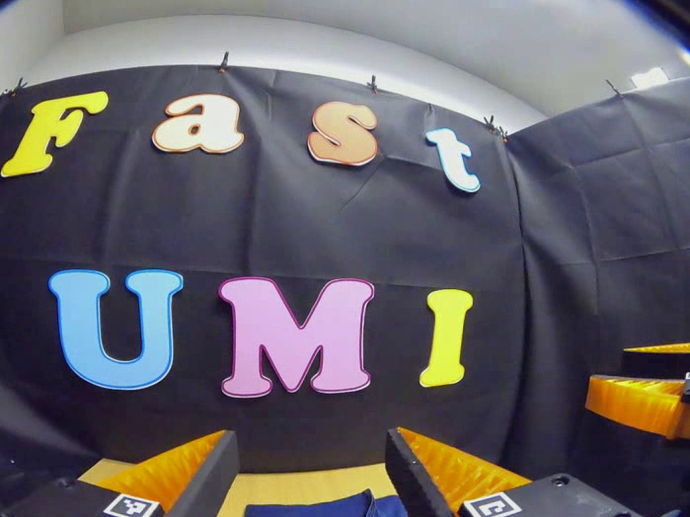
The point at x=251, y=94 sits 71.6 cm from the camera.
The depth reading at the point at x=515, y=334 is 89.3 cm.
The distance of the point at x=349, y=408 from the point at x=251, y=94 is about 95.8 cm.
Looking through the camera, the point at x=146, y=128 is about 60.5 cm away.
